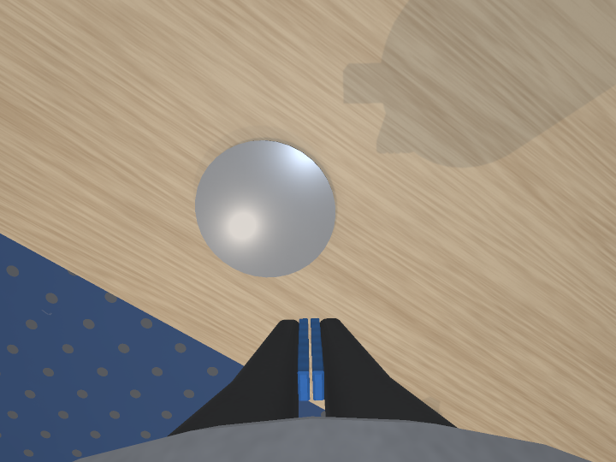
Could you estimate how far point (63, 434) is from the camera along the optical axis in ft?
0.84

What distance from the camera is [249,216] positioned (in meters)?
0.19

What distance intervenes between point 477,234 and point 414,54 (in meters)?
0.11

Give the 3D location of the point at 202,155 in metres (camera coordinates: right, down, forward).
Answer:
(-0.063, -0.045, 0.184)

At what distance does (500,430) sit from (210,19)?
34.9cm

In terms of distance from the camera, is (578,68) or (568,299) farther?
(568,299)

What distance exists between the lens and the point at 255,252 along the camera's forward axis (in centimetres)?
19.7

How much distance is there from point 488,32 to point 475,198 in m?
0.09

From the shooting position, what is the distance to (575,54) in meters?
0.16

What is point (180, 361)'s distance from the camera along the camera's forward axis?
231mm

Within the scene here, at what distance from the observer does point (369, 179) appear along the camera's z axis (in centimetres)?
18.5

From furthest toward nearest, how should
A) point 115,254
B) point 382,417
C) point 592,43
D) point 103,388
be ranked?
point 103,388 > point 115,254 > point 592,43 > point 382,417

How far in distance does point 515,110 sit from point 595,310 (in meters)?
0.15

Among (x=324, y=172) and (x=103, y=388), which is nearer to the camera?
(x=324, y=172)

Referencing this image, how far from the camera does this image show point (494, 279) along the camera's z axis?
20.3 cm

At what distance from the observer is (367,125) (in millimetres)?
176

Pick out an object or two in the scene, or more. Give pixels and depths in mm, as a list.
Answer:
- coaster (265,209): 188 mm

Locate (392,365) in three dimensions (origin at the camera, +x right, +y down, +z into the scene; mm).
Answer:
(62, 100, 226)
